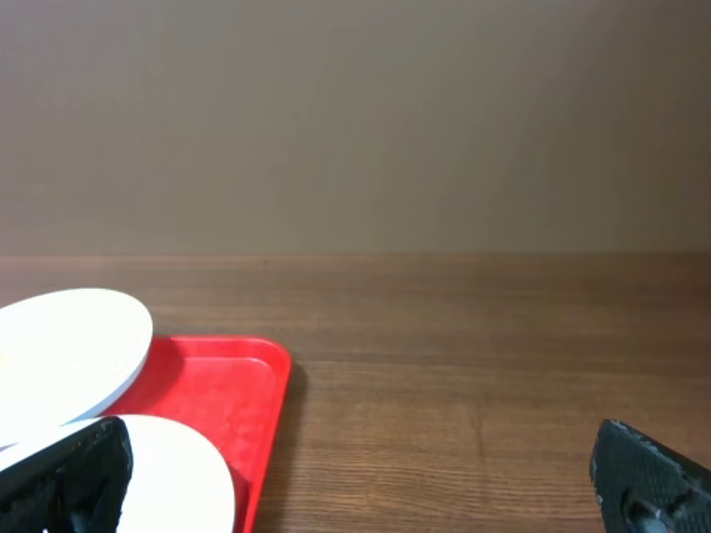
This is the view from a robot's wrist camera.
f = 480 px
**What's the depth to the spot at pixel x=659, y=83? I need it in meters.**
0.51 m

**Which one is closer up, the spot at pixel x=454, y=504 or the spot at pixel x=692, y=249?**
The spot at pixel x=454, y=504

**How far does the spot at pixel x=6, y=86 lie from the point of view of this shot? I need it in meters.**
0.56 m

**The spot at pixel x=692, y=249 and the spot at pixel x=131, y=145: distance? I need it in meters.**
0.71 m

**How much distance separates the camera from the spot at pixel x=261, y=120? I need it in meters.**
0.56 m

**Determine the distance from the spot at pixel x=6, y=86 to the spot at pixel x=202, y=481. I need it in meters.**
0.54 m

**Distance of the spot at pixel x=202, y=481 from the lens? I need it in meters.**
0.29 m

